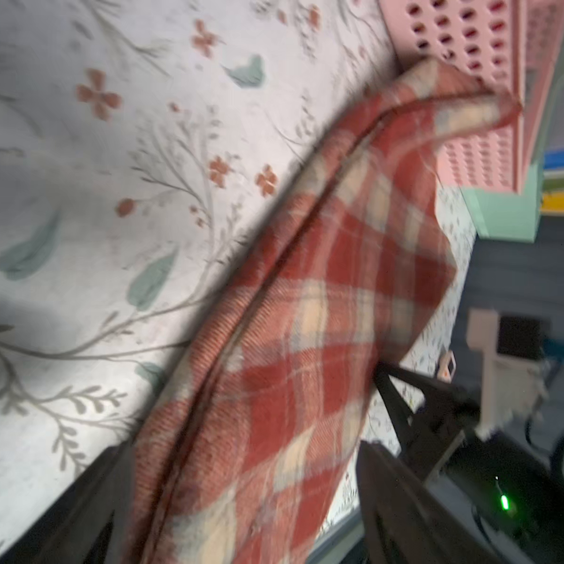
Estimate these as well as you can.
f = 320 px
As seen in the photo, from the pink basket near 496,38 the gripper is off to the left.
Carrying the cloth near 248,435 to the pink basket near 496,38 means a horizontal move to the right in the frame.
